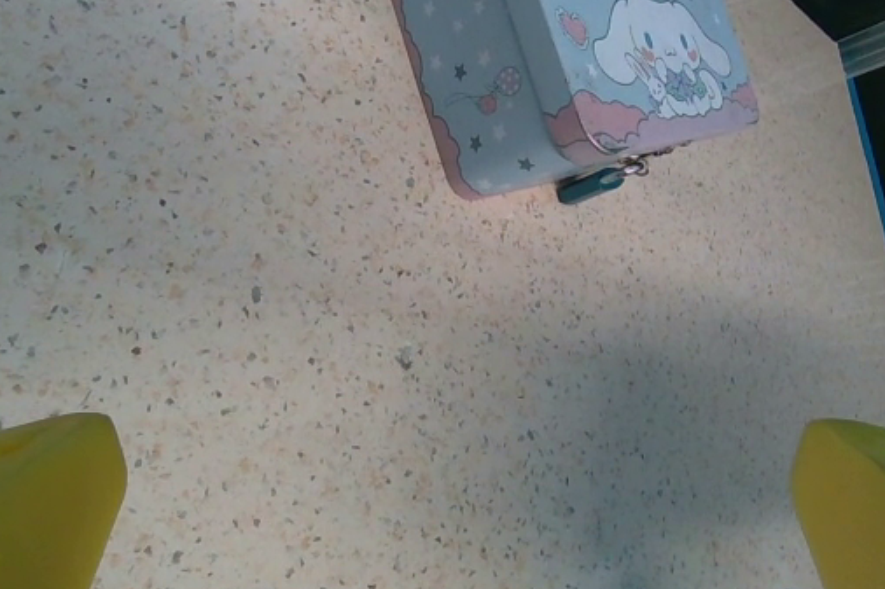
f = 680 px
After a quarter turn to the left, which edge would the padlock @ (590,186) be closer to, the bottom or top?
top
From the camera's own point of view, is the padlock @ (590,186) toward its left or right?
right
